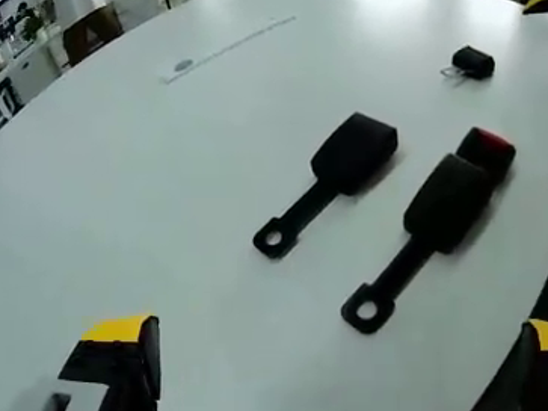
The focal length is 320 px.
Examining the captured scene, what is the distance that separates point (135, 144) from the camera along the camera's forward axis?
405 mm

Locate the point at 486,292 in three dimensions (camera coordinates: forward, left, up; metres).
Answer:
(0.187, -0.147, -0.067)

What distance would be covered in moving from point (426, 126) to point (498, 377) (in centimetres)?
25.0

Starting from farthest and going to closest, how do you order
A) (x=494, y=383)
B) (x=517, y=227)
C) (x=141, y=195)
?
(x=141, y=195) → (x=517, y=227) → (x=494, y=383)

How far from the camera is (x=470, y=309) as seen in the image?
18.5 cm

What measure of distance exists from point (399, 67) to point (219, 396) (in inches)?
16.55

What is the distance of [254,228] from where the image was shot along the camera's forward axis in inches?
10.82

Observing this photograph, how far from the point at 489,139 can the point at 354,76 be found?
0.685ft

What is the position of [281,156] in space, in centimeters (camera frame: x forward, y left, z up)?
(32.0, -0.7, 4.9)

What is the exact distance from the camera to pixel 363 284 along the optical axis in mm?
218

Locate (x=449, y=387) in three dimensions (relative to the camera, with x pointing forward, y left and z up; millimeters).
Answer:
(159, -103, -122)

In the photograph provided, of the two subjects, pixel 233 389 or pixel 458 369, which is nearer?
pixel 458 369

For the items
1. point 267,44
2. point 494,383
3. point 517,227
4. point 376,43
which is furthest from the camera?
point 267,44

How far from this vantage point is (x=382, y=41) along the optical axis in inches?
16.90

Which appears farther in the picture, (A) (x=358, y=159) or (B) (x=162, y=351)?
(A) (x=358, y=159)

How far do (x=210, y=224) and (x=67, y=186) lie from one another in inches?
10.48

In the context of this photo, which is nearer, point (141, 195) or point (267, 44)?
point (141, 195)

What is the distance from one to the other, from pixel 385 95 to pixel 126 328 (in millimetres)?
352

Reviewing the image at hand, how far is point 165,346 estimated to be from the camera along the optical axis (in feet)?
0.749

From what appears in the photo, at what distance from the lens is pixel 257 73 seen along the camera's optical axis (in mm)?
441

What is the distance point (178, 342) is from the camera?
0.229 metres

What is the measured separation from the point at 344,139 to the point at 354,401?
0.210 meters

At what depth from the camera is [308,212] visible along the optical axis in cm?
26.6
